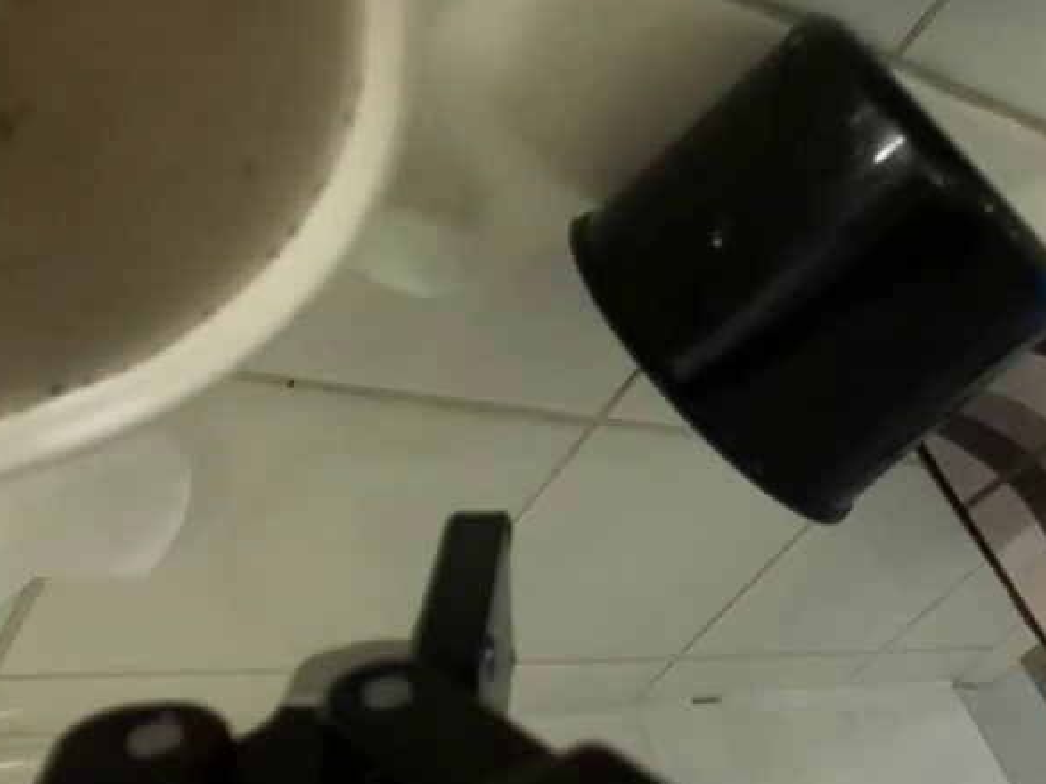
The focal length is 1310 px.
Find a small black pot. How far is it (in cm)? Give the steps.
Location: (822, 275)
Endpoints: (685, 130), (944, 422)
Size in the image = √((944 − 685)² + (422 − 130)²) = 390 px
True size ≈ 6.7 cm
Depth = focal length × true size / size in the image = 1310 × 6.7 / 390 = 22.5 cm
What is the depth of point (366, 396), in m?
0.29
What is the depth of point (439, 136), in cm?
23.6
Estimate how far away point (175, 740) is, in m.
0.11
